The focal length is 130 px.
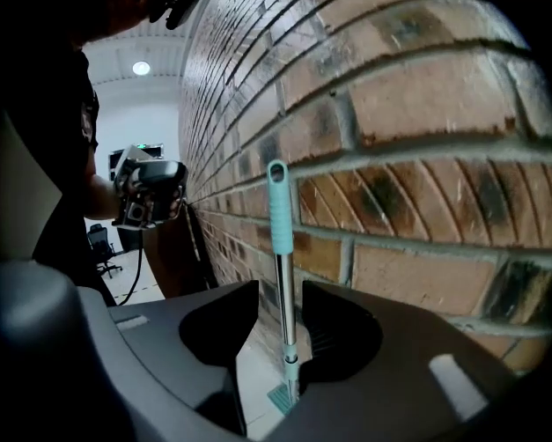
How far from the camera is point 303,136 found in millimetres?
115

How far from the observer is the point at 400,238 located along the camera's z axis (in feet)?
0.236

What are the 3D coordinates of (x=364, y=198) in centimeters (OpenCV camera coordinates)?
(6.5, -1.6, 8.7)

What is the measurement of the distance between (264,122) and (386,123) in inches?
5.65

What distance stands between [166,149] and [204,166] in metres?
4.733

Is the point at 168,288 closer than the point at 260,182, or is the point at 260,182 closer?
the point at 260,182

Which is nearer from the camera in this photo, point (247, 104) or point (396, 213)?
point (396, 213)

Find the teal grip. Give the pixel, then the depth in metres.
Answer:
[278, 205], 0.094 metres

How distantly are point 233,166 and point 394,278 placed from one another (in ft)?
0.965

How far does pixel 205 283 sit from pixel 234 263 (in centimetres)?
111.1

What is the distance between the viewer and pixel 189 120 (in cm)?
74.0

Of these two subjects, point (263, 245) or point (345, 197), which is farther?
point (263, 245)

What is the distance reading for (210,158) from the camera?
1.261 ft

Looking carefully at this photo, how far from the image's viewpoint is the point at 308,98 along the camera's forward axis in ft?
0.314

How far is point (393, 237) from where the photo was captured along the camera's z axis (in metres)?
0.076

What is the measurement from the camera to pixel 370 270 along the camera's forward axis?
9.3cm

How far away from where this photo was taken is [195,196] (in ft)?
3.143

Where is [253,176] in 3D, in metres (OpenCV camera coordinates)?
(-0.035, -0.070, 0.201)
